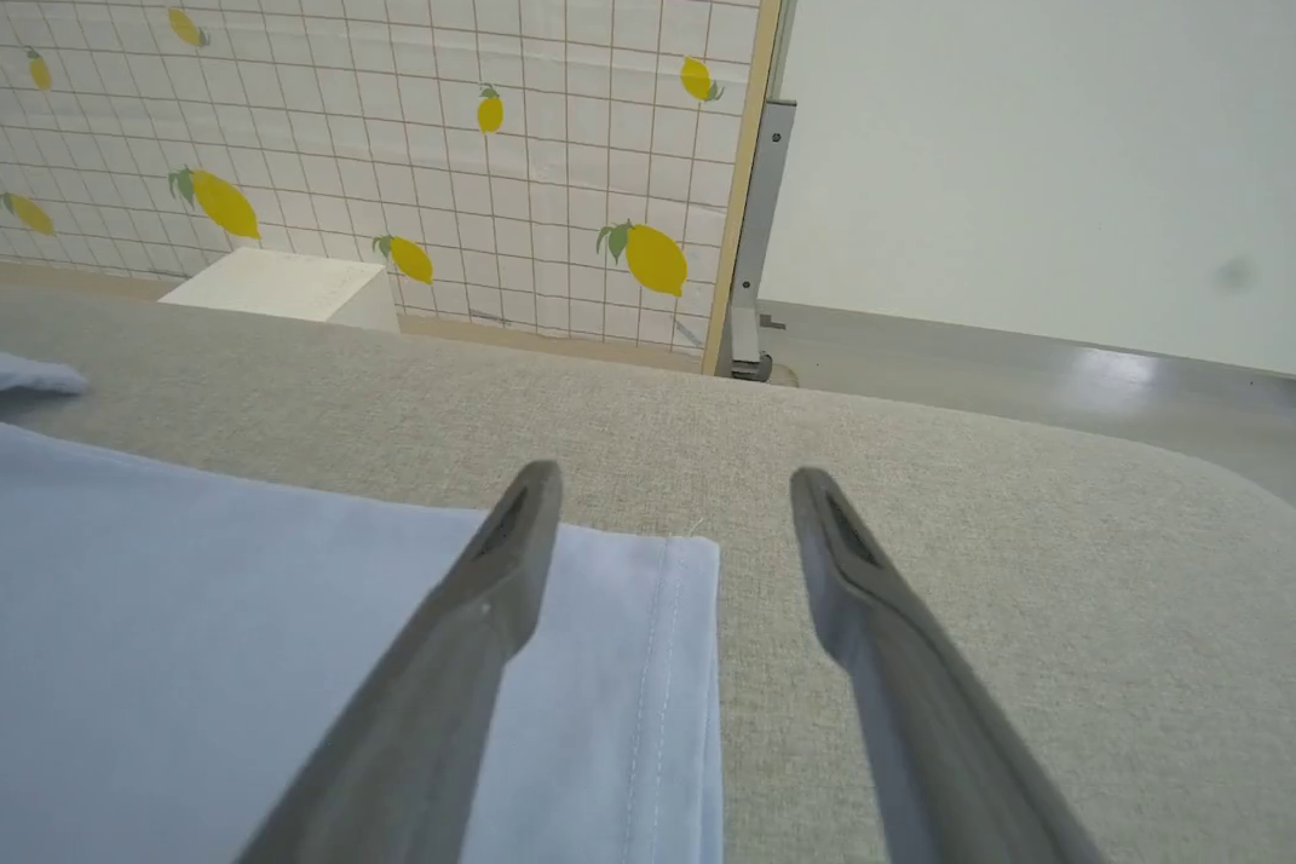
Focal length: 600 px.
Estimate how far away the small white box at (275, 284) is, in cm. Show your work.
Real span ≈ 24.7 cm
Edge pixels: (197, 274), (390, 299)
Apparent span = √((390 − 197)² + (299 − 274)²) = 195 px
Depth = focal length × real span / apparent span = 600 × 24.7 / 195 = 76.0 cm
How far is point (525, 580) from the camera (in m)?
0.085
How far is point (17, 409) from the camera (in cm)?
23.9
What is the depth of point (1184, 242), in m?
0.851
